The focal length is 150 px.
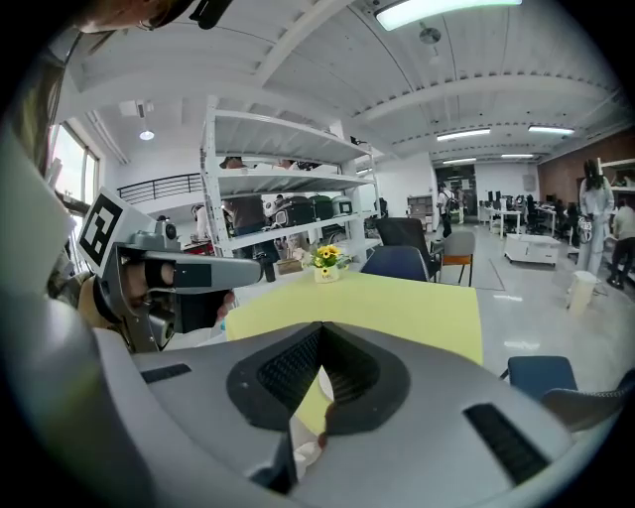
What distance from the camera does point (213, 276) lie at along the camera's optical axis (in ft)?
0.368

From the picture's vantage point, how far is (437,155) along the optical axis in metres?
4.221

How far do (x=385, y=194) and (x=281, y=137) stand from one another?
5274mm

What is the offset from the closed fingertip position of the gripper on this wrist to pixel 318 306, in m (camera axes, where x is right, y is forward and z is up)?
(-0.004, 0.430, -0.158)

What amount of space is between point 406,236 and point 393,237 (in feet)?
0.425

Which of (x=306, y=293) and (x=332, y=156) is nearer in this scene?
(x=306, y=293)

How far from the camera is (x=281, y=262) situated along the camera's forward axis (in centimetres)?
122.6

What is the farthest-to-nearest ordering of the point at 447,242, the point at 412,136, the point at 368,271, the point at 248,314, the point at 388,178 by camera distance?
the point at 388,178 > the point at 412,136 > the point at 447,242 > the point at 368,271 > the point at 248,314

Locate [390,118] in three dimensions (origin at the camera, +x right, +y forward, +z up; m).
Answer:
(1.436, 2.384, 2.756)

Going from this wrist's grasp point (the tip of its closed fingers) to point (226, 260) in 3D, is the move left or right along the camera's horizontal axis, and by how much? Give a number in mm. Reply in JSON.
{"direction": "left", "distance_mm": 78}

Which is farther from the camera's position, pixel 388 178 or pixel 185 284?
pixel 388 178

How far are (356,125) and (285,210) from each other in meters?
2.807

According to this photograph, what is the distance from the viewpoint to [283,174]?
0.992 metres

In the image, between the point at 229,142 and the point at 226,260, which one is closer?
the point at 226,260

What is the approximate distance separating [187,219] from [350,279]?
7597 millimetres

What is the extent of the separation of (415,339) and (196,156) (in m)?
7.991

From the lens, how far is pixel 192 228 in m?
5.426

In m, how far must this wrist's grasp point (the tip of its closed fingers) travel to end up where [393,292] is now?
0.525

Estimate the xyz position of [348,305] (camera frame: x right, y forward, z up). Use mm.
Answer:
(95, 512, -199)

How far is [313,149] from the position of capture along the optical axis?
1567 millimetres

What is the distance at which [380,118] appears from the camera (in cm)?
240.0

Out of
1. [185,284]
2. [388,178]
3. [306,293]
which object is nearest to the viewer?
[185,284]

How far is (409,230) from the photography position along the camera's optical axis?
1.099 meters

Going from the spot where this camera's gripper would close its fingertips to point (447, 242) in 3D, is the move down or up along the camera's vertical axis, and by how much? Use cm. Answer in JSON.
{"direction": "up", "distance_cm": 12.1}

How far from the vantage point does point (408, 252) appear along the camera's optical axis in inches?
33.76

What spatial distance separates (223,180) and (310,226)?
69.9 centimetres

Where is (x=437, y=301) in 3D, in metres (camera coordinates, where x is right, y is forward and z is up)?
(0.388, 0.418, -0.175)
